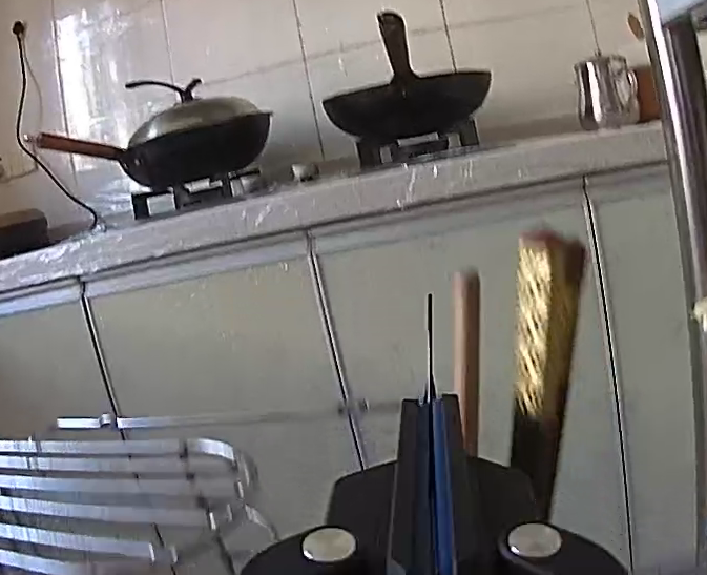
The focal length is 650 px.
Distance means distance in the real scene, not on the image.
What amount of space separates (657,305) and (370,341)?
41.9cm

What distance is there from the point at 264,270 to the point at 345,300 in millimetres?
125

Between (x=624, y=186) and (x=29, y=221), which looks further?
(x=29, y=221)

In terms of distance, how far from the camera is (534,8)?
1.316m

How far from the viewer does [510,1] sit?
4.337 feet

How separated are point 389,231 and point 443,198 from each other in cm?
9.0

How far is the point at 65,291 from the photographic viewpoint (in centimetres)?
99.3

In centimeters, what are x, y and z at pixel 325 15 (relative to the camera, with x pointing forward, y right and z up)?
(139.2, -7.6, 62.0)

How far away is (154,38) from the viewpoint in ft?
4.784

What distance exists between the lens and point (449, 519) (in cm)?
9.2

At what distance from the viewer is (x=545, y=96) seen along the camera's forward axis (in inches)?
53.08

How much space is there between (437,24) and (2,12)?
1205 millimetres

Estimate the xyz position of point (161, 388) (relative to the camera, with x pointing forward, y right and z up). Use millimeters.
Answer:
(996, -309, -161)

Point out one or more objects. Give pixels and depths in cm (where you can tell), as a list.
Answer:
- thin dark utensil (431, 351)
- steel shelf post (688, 193): 39.5 cm
- wire rack (56, 504)

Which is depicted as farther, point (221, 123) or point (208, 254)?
point (221, 123)

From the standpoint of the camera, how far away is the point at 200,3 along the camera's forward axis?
1.426 metres

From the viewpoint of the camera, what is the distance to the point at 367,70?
4.602ft

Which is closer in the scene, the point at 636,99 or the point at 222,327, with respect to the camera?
the point at 222,327
